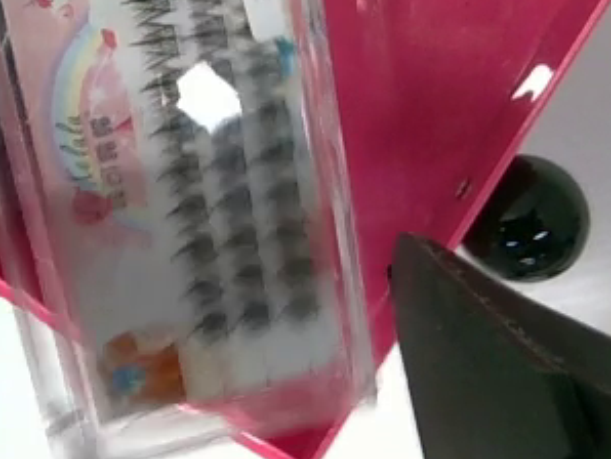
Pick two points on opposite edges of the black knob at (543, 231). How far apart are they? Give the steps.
Actual size ≈ 2.4 cm
Opposite edges: (490, 197), (578, 253)
Size in pixels = √((578 - 490)² + (253 - 197)²) = 104 px
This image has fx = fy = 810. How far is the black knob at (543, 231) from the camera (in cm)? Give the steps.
Distance from the camera = focal length × actual size / size in pixels = 810 × 2.4 / 104 = 18.7 cm
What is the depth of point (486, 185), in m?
0.18
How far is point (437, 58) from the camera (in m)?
0.20
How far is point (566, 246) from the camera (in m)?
0.18
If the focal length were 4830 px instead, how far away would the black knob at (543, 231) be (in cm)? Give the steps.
Distance from the camera = focal length × actual size / size in pixels = 4830 × 2.4 / 104 = 111.5 cm
